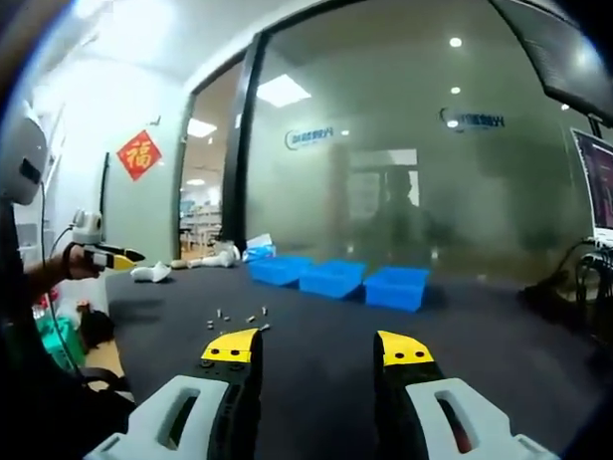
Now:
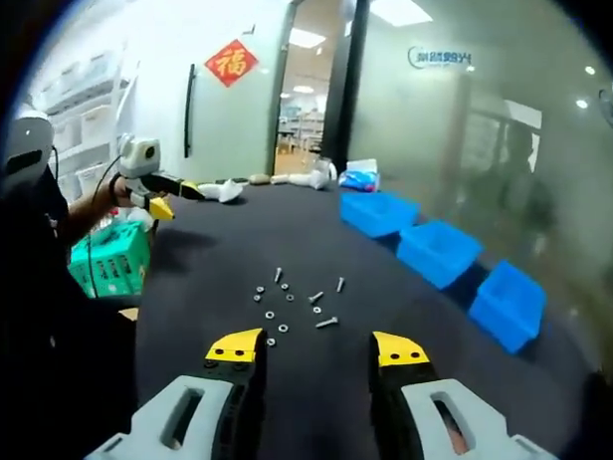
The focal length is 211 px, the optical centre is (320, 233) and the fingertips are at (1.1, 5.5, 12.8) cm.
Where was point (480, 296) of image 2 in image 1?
[368, 286]
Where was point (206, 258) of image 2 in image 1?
[161, 312]
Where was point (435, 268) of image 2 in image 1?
[333, 285]
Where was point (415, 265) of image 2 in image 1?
[316, 290]
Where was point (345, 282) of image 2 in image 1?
[267, 309]
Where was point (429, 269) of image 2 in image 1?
[328, 288]
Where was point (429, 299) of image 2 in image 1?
[333, 305]
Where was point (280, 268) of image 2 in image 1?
[219, 309]
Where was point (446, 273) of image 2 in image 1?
[343, 286]
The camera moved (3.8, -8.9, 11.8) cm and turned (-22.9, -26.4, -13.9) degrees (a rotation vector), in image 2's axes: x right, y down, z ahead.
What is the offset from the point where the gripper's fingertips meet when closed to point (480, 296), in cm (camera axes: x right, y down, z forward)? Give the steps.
In image 1: (368, 286)
Lens distortion: too large to triangulate
Estimated depth ≈ 22.1 cm
Right of the camera ≈ 22.2 cm
Down from the camera ≈ 8.7 cm
Offset = (right, down, depth) − fingertips = (22.2, 8.7, 22.1) − (1.1, 5.5, 12.8) = (21.1, 3.2, 9.3) cm
If I closed now, would that point be between the fingertips? no
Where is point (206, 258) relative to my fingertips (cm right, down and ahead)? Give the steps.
In image 1: (161, 312)
Lens distortion: too large to triangulate
Estimated depth ≈ 29.1 cm
Right of the camera ≈ -17.5 cm
Down from the camera ≈ 3.8 cm
Offset = (right, down, depth) − fingertips = (-17.5, 3.8, 29.1) − (1.1, 5.5, 12.8) = (-18.6, -1.7, 16.3) cm
If I closed now, would that point be between the fingertips? no
